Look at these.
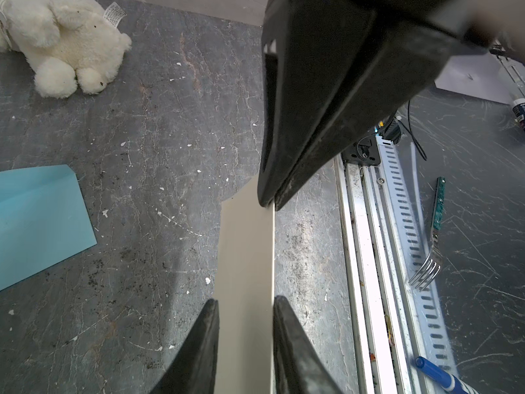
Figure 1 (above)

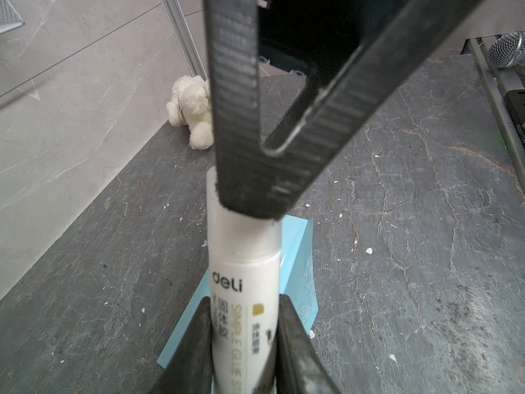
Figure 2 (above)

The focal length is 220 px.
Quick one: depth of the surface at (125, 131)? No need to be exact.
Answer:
22 in
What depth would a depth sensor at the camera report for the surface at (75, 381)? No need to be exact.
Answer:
10 in
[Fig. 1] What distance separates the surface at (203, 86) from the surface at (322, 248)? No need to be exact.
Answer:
14 in
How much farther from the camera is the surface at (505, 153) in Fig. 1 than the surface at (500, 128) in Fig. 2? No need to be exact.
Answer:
6 in
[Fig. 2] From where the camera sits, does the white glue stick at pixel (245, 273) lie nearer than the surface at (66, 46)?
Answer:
Yep
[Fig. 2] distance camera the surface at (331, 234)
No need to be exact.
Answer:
12 in
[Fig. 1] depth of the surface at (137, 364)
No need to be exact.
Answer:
10 in
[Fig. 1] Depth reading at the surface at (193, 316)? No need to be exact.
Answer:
11 in
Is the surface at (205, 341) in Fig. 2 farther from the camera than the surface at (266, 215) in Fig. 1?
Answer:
Nope
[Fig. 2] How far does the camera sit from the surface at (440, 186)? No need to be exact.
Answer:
12 in
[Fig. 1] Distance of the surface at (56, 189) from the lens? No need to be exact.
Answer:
11 in
